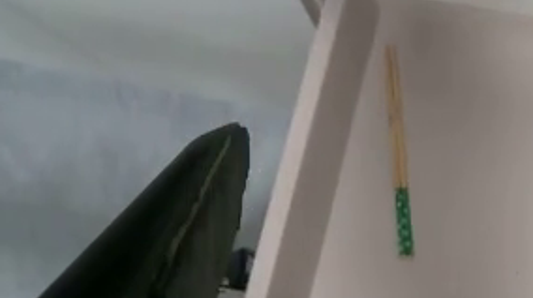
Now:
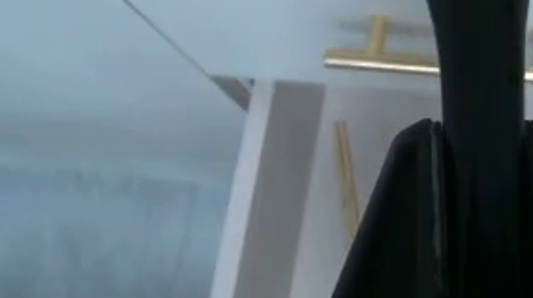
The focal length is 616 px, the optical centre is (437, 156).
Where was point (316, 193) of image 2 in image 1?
[363, 109]
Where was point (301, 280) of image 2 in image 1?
[343, 186]
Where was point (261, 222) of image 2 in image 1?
[319, 122]
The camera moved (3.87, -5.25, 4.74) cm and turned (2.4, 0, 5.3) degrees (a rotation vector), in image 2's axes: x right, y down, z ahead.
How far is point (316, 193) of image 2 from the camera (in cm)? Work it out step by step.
In image 1: (363, 109)
Lens distortion: small
Corrected for the turn = (363, 109) rotated by (-2.4, 0, -5.3) degrees = (360, 142)
Disparity in y = 142 − 193 = -51 px
Pixels from centre = 142 − 156 = -14 px
Depth = (focal length × move down − pixels from centre × move ahead) ÷ disparity = (616 × (-5.25) − (-14) × 4.74) ÷ (-51) = (-3234 − (-66.36)) ÷ (-51) = -3167.64 ÷ (-51) = 62.1 cm
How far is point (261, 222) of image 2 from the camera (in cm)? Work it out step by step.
In image 1: (319, 122)
Lens distortion: small
Corrected for the turn = (319, 122) rotated by (-2.4, 0, -5.3) degrees = (318, 159)
Disparity in y = 159 − 222 = -63 px
Pixels from centre = 159 − 156 = 3 px
Depth = (focal length × move down − pixels from centre × move ahead) ÷ disparity = (616 × (-5.25) − 3 × 4.74) ÷ (-63) = (-3234 − 14.22) ÷ (-63) = -3248.22 ÷ (-63) = 51.6 cm
